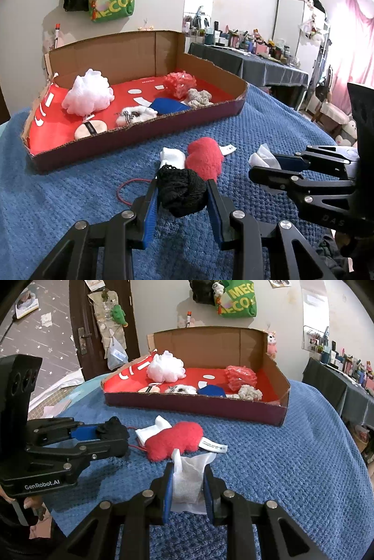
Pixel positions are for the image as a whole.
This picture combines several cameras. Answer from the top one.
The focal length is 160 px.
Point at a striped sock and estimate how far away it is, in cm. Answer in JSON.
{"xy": [134, 114], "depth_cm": 24.5}
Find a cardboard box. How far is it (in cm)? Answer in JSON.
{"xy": [142, 138], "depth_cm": 21.1}
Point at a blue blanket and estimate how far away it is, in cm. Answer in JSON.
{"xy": [54, 211], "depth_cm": 12.1}
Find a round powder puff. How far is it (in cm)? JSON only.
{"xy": [90, 130], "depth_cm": 20.9}
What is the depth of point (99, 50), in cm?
29.8
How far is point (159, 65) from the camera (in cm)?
40.7
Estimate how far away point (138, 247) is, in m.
0.065
